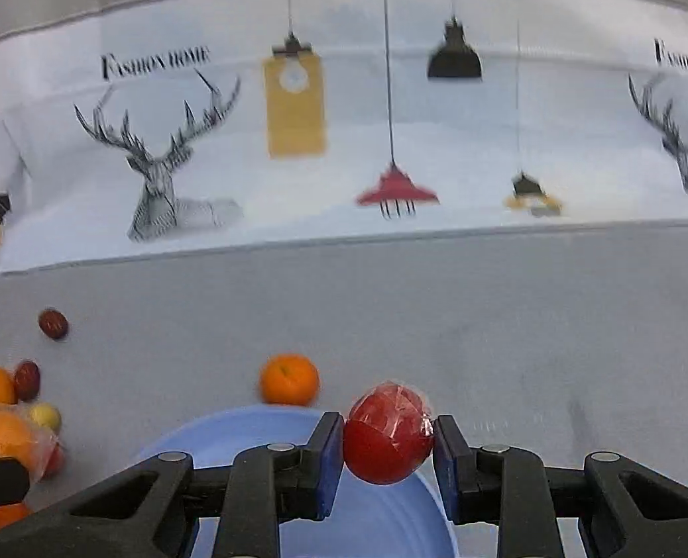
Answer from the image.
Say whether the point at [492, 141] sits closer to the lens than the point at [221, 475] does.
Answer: No.
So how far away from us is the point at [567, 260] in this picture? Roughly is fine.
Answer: Around 16 in.
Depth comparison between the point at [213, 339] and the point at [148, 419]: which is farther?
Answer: The point at [213, 339].
